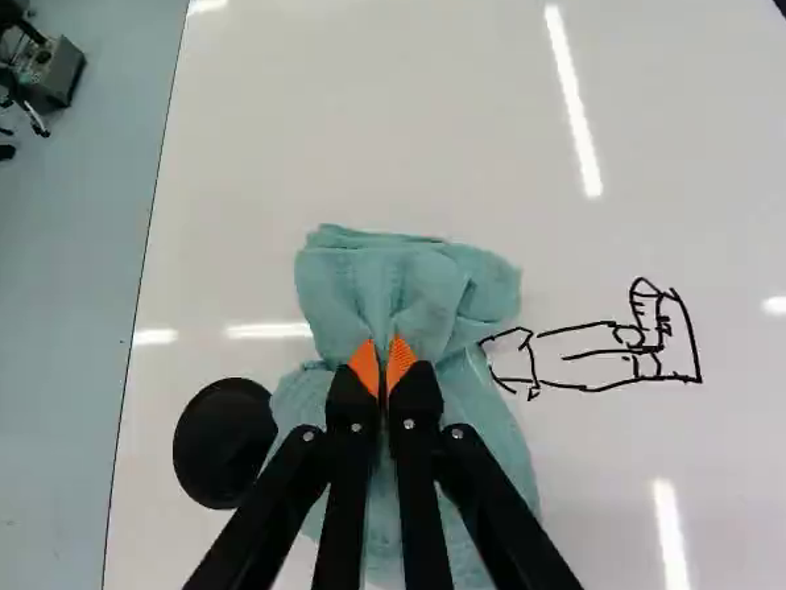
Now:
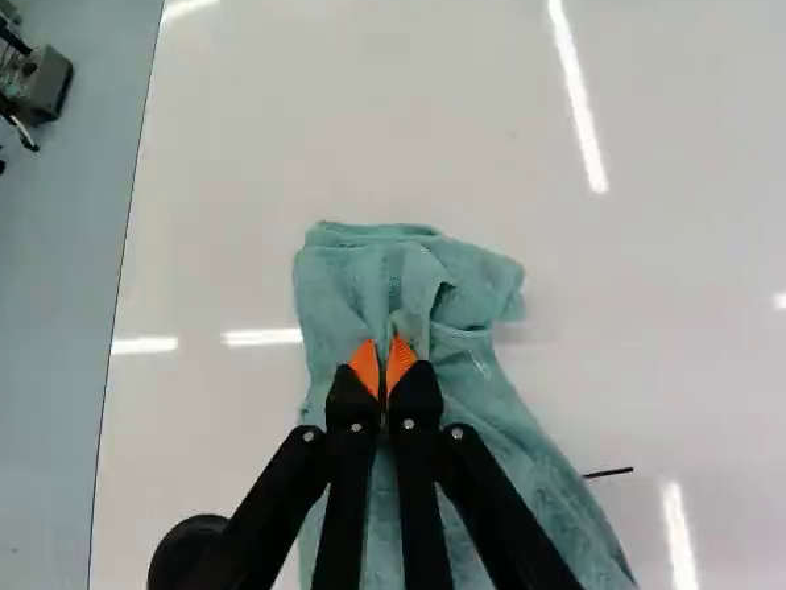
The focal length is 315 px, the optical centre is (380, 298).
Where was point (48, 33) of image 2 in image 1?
[62, 26]
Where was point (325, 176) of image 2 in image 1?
[342, 124]
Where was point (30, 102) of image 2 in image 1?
[43, 89]
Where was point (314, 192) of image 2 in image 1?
[332, 137]
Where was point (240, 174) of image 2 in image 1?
[268, 123]
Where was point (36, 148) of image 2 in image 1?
[46, 134]
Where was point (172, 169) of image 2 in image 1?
[206, 118]
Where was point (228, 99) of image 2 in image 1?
[258, 62]
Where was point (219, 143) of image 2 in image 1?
[249, 97]
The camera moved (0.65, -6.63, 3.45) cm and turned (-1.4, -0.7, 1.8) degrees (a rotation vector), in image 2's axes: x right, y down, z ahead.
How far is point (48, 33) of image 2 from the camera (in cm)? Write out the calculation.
In image 1: (62, 26)
Lens distortion: too large to triangulate
Depth: about 178.9 cm
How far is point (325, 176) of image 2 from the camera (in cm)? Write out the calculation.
In image 1: (342, 124)
Lens distortion: small
With the camera's turn undone = (342, 124) rotated by (1.4, 0.7, -1.8) degrees = (340, 115)
Shift in y = 115 - 176 = -61 px
Pixels from centre = 115 - 298 = -183 px
Depth = (focal length * move down - pixels from centre * move ahead) / shift = (315 * (-6.63) - (-183) * 3.45) / (-61) = (-2088.45 - (-631.35)) / (-61) = -1457.1 / (-61) = 23.9 cm
